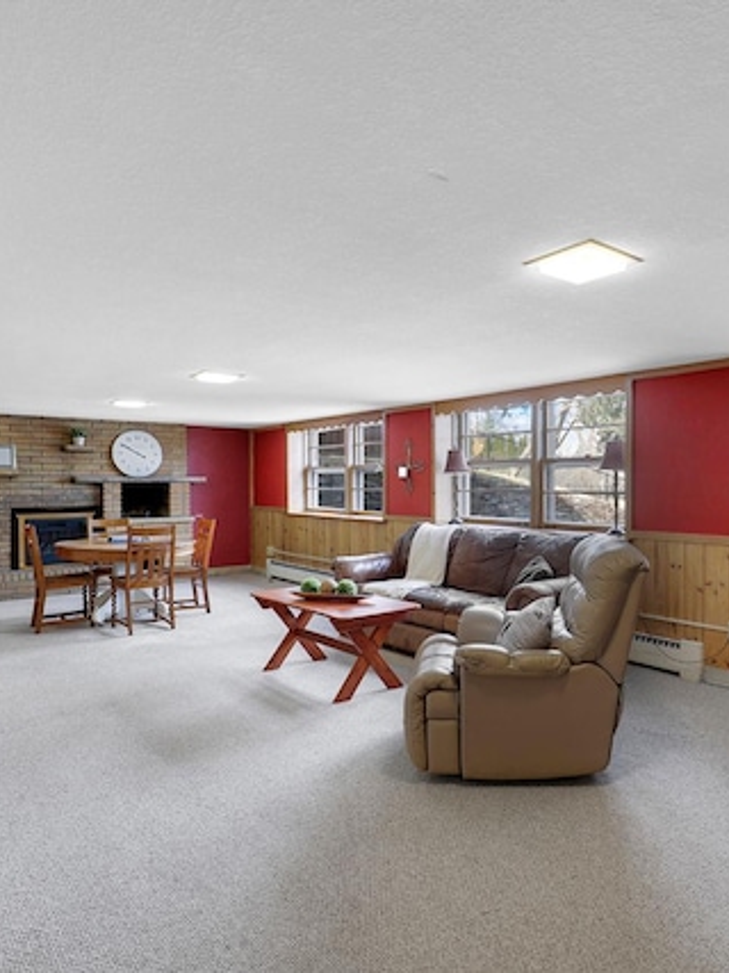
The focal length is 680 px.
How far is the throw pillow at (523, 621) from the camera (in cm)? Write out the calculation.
Endpoints: (496, 637), (551, 636)
Real size ≈ 23.8 cm
Apparent size = √((551 - 496)² + (637 - 636)²) = 55 px
Distance from the camera = focal length × real size / apparent size = 680 × 23.8 / 55 = 294.3 cm
